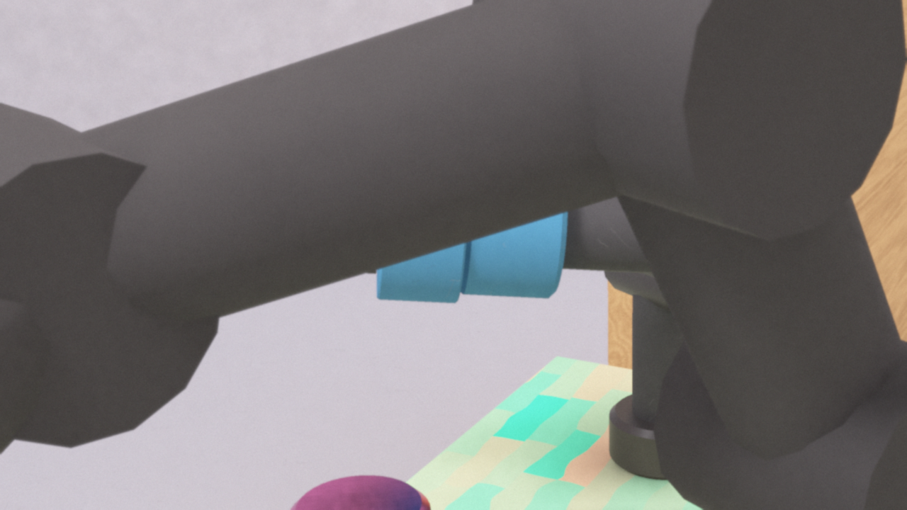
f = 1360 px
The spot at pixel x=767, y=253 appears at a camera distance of 412 millimetres.
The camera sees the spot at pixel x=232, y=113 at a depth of 401 millimetres.
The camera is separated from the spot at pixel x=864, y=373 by 447 millimetres.
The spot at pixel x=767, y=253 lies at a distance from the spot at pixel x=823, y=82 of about 59 millimetres.
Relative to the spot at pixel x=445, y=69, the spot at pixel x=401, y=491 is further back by 244 millimetres.
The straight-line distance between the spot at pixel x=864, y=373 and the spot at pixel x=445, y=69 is 176 millimetres.
